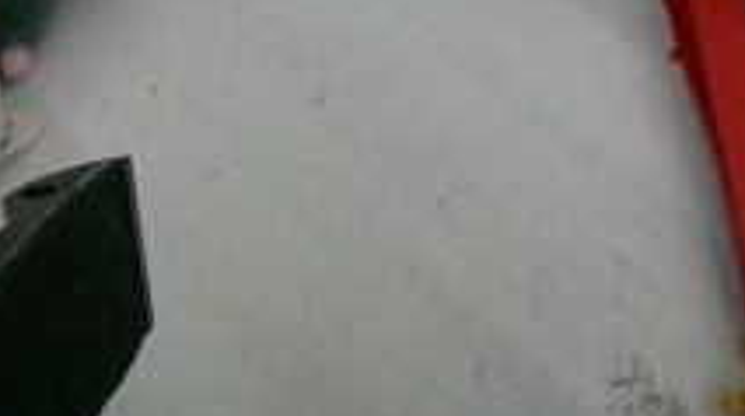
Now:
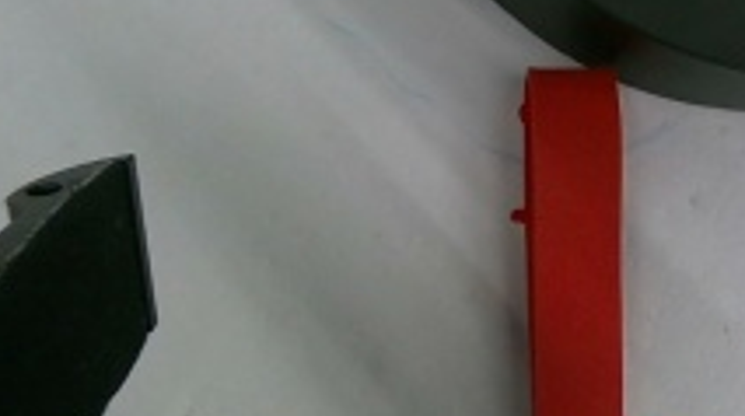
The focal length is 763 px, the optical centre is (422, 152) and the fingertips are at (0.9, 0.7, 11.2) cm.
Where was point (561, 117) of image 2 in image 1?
out of view
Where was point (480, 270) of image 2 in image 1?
[653, 95]
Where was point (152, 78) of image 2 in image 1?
out of view
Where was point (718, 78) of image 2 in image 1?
out of view
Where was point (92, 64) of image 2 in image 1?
out of view
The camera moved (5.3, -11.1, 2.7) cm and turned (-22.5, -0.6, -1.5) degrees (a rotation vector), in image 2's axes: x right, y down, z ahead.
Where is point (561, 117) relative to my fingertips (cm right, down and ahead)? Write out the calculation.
Match in image 1: out of view, so can't triangulate
Depth by eye ≈ 14.0 cm
Right of the camera = (x - centre x) · depth / focal length = (561 - 422) · 14.0 / 763 = 2.6 cm
Down from the camera = (y - centre y) · depth / focal length = (117 - 152) · 14.0 / 763 = -0.6 cm
From the fingertips = (right, down, depth) - fingertips = (2.6, -0.6, 14.0) - (0.9, 0.7, 11.2) = (1.7, -1.3, 2.8) cm
Between the fingers? no
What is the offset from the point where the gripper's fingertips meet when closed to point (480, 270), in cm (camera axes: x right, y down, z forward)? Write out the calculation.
Match in image 1: (653, 95)
Lens distortion: small
Corrected for the turn = (653, 95) rotated by (22.5, 0.6, 1.5) degrees = (695, -226)
Shift in y = -226 - 270 = -496 px
Pixels from centre = -226 - 152 = -378 px
Depth = (focal length · move down - pixels from centre · move ahead) / shift = (763 · (-11.1) - (-378) · 2.7) / (-496) = (-8469.3 - (-1020.6)) / (-496) = -7448.7 / (-496) = 15.0 cm
Right of the camera = (x - centre x) · depth / focal length = (480 - 422) · 15.0 / 763 = 1.1 cm
Down from the camera = (y - centre y) · depth / focal length = (270 - 152) · 15.0 / 763 = 2.3 cm
From the fingertips = (right, down, depth) - fingertips = (1.1, 2.3, 15.0) - (0.9, 0.7, 11.2) = (0.2, 1.6, 3.8) cm
Between the fingers? no
